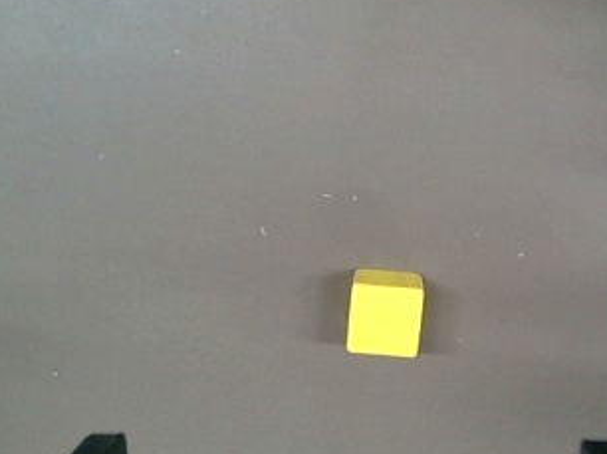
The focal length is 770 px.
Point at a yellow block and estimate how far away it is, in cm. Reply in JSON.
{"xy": [387, 300], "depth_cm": 52.8}
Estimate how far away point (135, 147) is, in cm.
55.9
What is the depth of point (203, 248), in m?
0.569
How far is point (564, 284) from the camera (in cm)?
57.9
